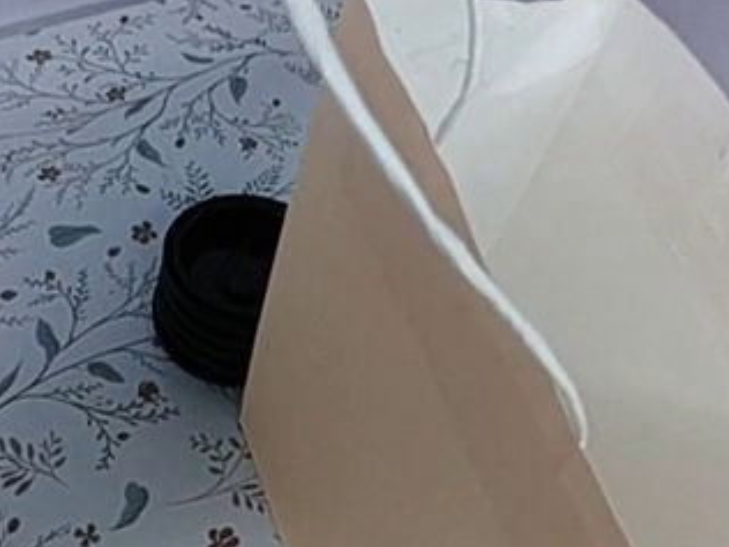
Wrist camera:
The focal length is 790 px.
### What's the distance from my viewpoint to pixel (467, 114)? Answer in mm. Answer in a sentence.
The z-distance from the camera to pixel (467, 114) is 256 millimeters.

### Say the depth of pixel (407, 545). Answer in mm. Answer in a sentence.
In camera coordinates, pixel (407, 545) has a depth of 242 millimeters.

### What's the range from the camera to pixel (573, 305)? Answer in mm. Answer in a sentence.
The distance from the camera to pixel (573, 305) comes out to 272 millimeters.

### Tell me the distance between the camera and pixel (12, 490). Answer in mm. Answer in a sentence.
Measured from the camera, pixel (12, 490) is 360 millimeters away.

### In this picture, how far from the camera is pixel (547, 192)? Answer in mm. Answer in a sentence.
Relative to the camera, pixel (547, 192) sits at a depth of 278 millimeters.

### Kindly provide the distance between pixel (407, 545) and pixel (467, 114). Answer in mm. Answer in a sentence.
A straight line from pixel (407, 545) to pixel (467, 114) would be 142 millimeters long.

